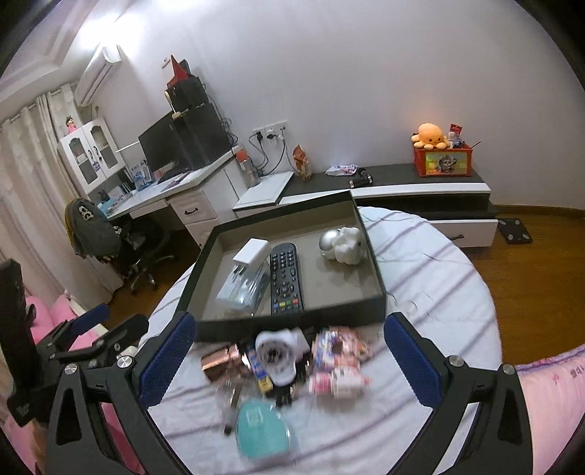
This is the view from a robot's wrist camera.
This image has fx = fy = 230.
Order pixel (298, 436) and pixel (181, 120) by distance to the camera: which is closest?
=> The closer one is pixel (298, 436).
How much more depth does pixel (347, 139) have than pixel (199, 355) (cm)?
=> It's 93.4 cm deeper.
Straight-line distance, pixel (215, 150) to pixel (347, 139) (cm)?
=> I'd say 81.7 cm.
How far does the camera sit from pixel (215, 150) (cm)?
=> It's roughly 126.6 cm from the lens.
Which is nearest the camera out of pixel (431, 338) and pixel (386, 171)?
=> It looks like pixel (431, 338) is nearer.
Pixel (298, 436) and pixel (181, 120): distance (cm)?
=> approx 143.1 cm
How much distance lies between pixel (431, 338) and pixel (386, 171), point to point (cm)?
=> About 118.4 cm, straight-line.
